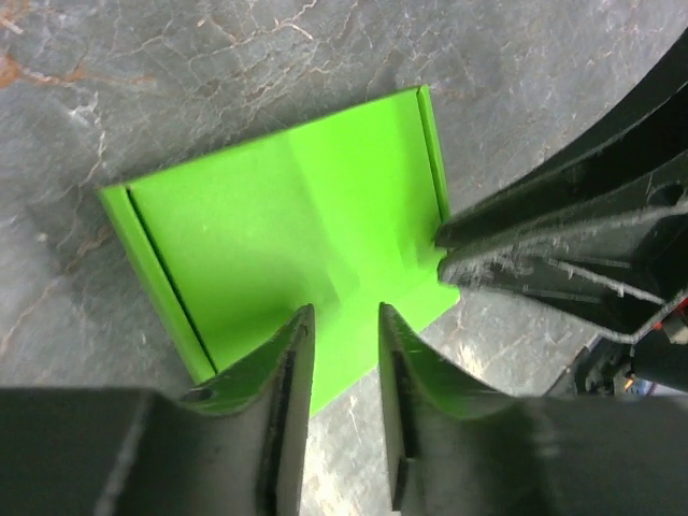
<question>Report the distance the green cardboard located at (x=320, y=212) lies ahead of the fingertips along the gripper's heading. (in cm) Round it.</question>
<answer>3</answer>
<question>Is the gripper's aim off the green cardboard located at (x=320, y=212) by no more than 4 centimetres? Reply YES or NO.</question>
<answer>YES</answer>
